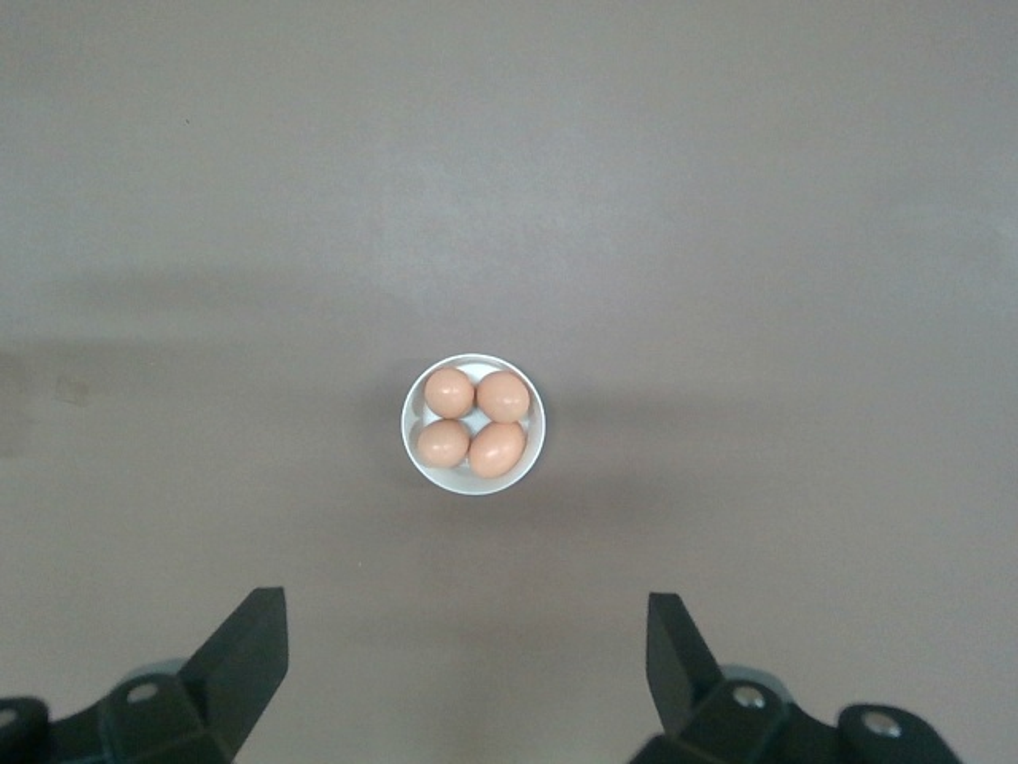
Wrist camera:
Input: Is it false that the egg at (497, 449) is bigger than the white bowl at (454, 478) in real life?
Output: yes
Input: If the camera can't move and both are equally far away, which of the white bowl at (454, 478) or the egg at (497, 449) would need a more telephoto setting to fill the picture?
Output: the egg
